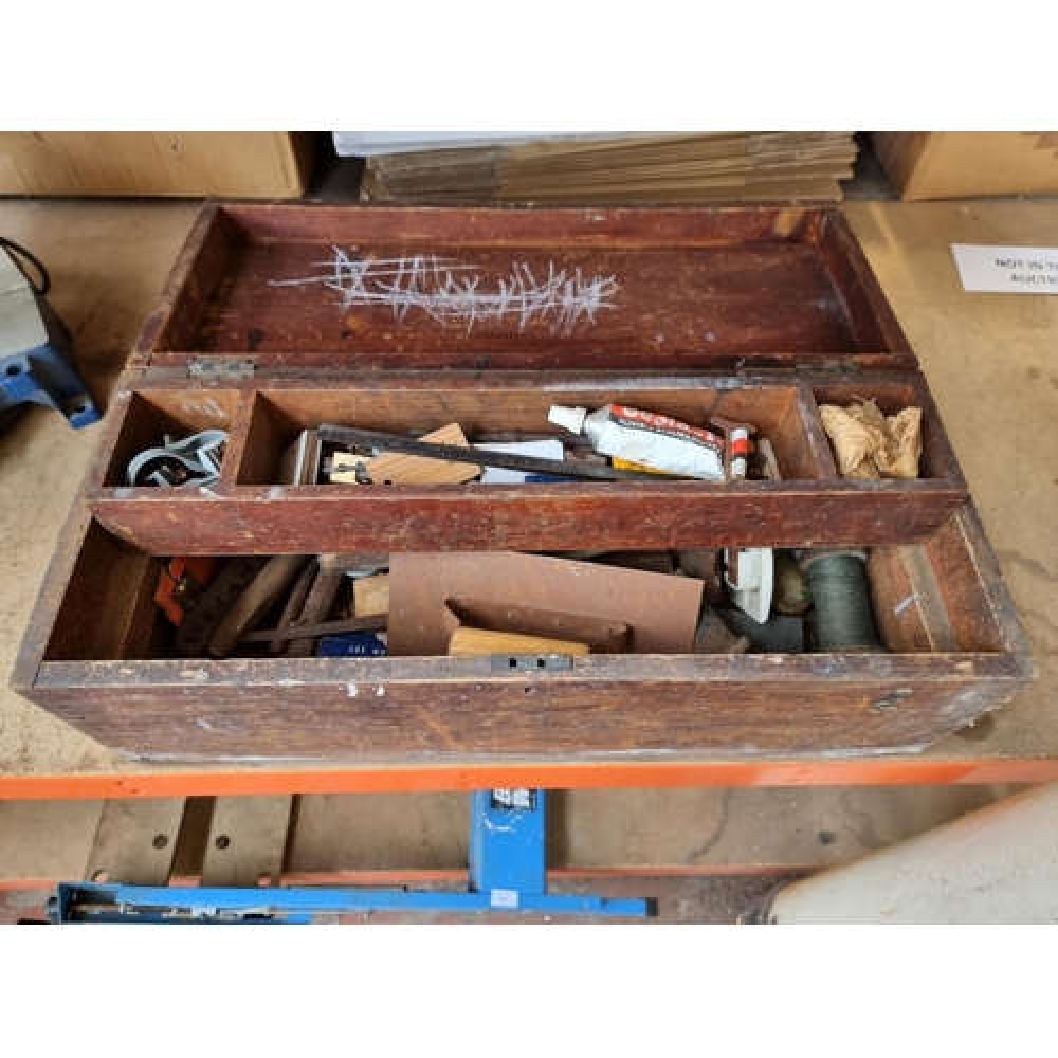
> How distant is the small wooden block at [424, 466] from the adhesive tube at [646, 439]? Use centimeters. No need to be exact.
19 cm
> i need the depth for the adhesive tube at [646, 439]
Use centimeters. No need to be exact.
89 cm
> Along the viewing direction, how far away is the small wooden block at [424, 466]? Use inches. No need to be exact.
35 in
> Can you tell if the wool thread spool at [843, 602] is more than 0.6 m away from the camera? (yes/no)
Yes
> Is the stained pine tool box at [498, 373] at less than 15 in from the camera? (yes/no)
No
